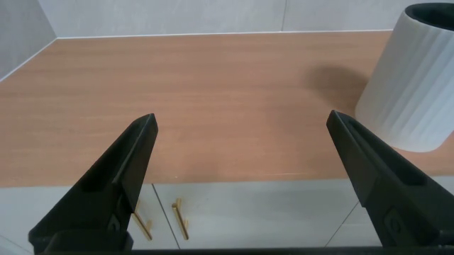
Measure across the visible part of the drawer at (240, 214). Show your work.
Physical span ≈ 37.3 cm
Endpoints: (167, 217), (349, 212)
Apparent span = √((349 - 167)² + (217 - 212)²) = 182 px
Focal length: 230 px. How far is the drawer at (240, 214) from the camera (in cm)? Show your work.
Distance = focal length · physical span / apparent span = 230 · 37.3 / 182 = 47.1 cm
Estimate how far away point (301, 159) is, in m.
0.38
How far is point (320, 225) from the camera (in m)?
0.52
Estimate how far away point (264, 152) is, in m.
0.39
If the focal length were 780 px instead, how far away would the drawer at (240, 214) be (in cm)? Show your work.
Distance = focal length · physical span / apparent span = 780 · 37.3 / 182 = 159.9 cm
